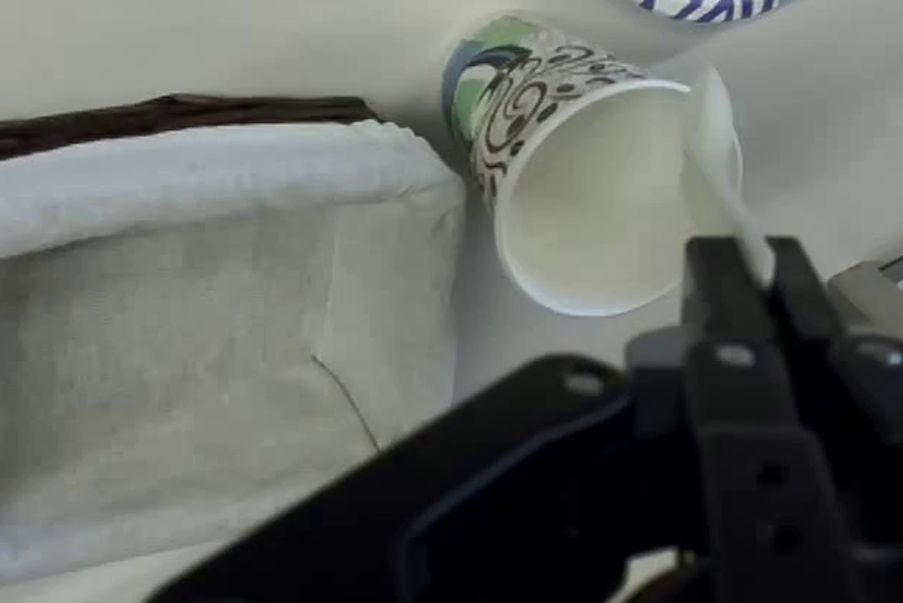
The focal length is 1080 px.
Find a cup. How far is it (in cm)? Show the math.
Location: (563, 195)
Edge pixels: (560, 32), (583, 316)
Apparent size = √((583 - 560)² + (316 - 32)²) = 285 px
True size ≈ 9.9 cm
Distance from the camera = focal length × true size / apparent size = 1080 × 9.9 / 285 = 37.5 cm
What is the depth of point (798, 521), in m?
0.09
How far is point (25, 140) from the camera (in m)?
0.35
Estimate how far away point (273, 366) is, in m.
0.44
